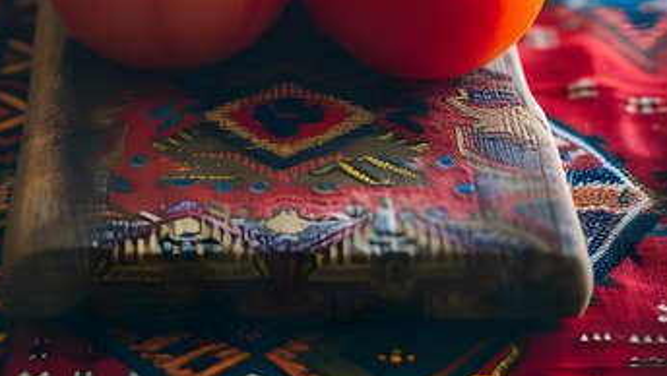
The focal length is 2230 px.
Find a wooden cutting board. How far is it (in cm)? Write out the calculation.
Position in the image: (289, 187)
Edge pixels: (22, 175), (569, 204)
Apparent span = √((569 - 22)² + (204 - 175)²) = 548 px
Actual span ≈ 14.4 cm
Distance = focal length × actual span / apparent span = 2230 × 14.4 / 548 = 58.6 cm
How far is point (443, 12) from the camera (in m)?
0.594
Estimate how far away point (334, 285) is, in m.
0.577
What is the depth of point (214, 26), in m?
0.606
